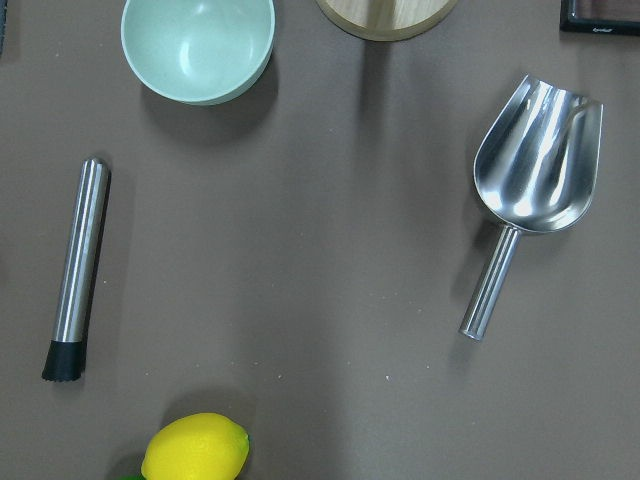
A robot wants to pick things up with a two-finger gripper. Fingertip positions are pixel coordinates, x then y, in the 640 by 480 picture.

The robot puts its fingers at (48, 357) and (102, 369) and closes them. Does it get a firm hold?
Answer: No

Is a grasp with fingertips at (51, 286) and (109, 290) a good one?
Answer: Yes

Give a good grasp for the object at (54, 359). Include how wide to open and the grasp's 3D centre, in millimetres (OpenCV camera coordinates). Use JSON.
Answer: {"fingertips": [[61, 264], [107, 269]], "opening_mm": 46, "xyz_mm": [-226, 28, 441]}

